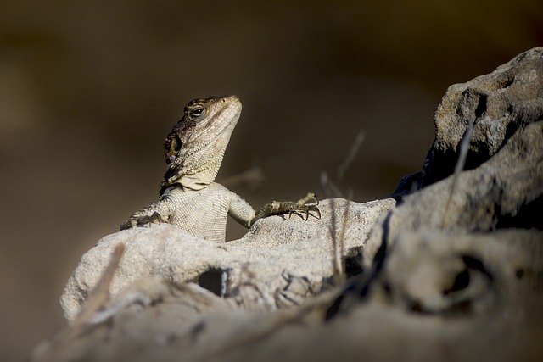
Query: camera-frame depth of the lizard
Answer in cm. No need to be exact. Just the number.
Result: 41
